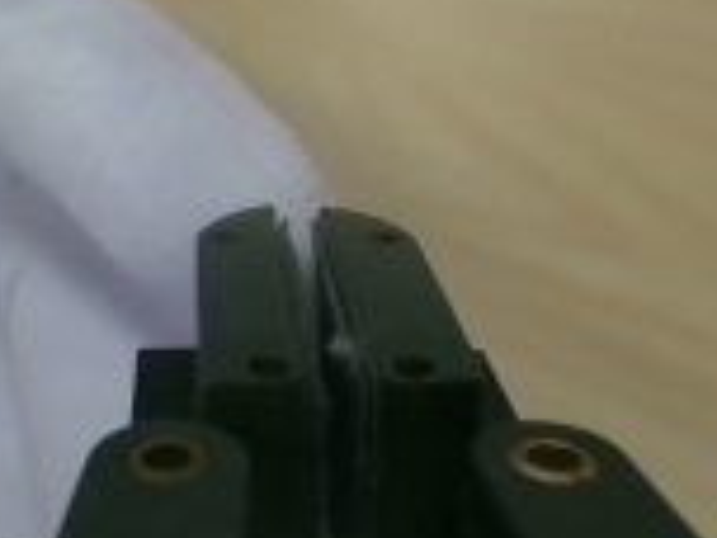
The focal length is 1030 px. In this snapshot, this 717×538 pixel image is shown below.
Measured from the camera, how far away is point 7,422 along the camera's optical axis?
201 mm

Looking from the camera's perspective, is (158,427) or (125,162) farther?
(125,162)

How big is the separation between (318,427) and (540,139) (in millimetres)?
174

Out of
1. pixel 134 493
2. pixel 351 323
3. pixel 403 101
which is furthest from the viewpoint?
pixel 403 101

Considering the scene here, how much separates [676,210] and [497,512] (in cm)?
17.2

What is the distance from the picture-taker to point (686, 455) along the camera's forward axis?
19.5cm

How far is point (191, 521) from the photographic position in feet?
0.211

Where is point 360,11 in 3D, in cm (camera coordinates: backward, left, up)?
(-27.8, 0.0, 6.9)

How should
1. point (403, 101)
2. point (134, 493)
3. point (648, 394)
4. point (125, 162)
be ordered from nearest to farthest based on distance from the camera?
point (134, 493), point (125, 162), point (648, 394), point (403, 101)

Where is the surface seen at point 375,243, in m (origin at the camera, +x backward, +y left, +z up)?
(-0.109, -0.001, 0.003)

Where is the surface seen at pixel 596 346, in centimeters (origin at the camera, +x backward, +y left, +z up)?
(-21.0, -4.6, -1.5)

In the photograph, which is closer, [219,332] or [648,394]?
[219,332]

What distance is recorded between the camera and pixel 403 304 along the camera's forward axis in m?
0.092

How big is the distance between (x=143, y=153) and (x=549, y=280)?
0.105m

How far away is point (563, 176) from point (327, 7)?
0.087m

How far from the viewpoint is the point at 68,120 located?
0.154 metres

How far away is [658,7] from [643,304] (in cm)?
9.1

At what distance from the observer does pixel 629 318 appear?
0.213 m

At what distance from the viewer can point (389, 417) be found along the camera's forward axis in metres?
0.079

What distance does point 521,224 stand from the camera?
0.230 m

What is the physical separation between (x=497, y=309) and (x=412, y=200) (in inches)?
1.37

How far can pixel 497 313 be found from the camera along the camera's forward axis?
0.711 ft

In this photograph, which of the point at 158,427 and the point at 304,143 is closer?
the point at 158,427
